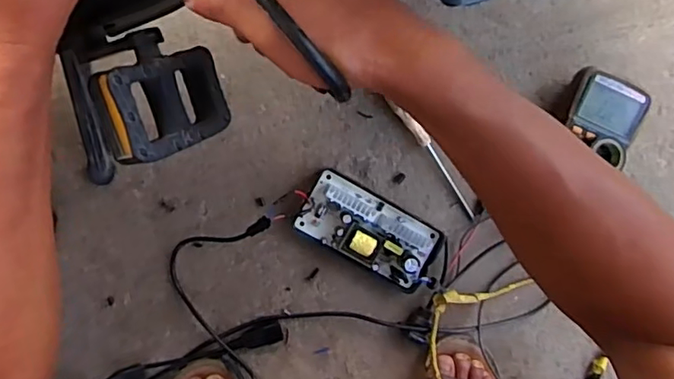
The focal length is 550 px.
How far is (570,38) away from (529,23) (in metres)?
0.06

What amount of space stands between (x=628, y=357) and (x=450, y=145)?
0.17 metres

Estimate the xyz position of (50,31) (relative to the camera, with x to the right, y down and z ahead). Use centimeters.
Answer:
(-15.3, -8.5, 29.7)

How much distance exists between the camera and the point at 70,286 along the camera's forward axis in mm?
651

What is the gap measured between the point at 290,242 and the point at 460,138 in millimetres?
388

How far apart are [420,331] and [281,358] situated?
17.1 centimetres

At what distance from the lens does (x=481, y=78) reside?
1.001ft

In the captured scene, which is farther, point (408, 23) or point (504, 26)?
point (504, 26)

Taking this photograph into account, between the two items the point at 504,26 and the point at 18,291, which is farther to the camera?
the point at 504,26

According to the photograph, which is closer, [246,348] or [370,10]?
[370,10]

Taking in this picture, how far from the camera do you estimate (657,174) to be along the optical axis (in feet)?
2.30

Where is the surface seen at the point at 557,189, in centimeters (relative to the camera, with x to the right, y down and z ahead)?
(12.4, 0.0, 31.1)

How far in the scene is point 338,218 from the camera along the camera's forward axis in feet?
2.17

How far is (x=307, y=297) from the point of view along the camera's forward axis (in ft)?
2.21

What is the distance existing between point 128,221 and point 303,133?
23.1cm

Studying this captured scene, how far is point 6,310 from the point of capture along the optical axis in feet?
1.02

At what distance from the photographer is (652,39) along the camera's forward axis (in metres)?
0.70

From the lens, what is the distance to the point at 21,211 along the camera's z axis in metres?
0.31

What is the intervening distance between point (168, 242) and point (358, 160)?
248 millimetres

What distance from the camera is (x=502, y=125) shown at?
0.978ft

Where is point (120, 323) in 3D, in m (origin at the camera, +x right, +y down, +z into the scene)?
(-0.256, 0.159, 0.658)
